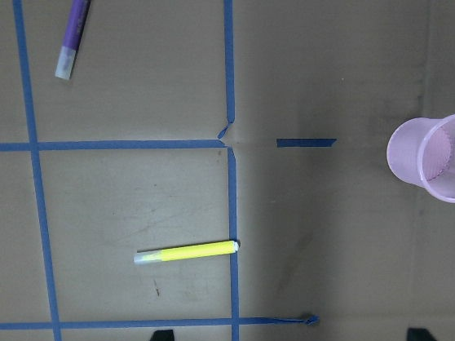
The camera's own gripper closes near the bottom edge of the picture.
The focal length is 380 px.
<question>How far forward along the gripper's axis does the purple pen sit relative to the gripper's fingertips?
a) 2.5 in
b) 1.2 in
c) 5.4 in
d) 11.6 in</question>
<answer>d)</answer>
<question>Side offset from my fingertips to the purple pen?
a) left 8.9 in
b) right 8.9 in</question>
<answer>a)</answer>
